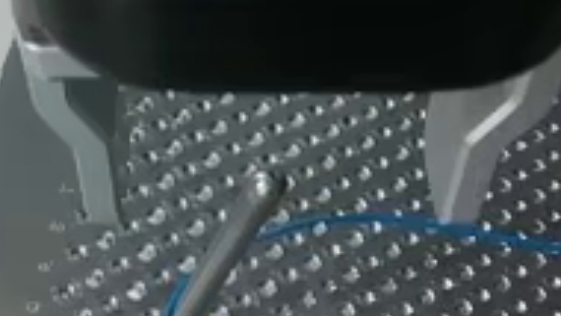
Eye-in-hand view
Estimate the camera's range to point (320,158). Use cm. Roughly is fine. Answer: 48 centimeters
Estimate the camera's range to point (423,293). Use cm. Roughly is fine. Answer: 46 centimeters
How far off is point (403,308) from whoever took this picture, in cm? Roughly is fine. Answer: 45 centimeters
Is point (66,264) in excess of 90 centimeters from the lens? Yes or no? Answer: no
